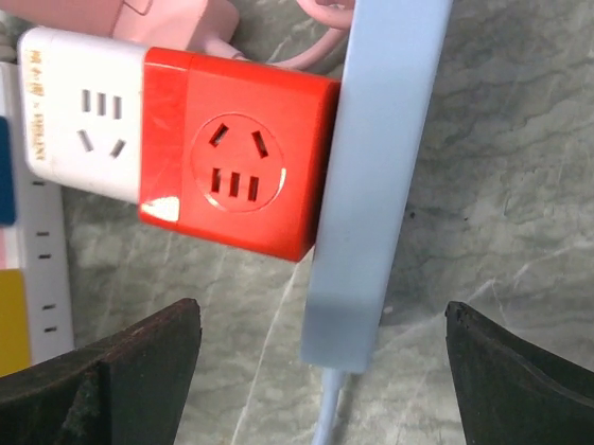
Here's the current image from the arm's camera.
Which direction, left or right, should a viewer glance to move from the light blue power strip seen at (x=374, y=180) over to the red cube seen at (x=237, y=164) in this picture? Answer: Left.
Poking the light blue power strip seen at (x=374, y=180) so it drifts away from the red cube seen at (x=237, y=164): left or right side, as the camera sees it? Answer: Left.
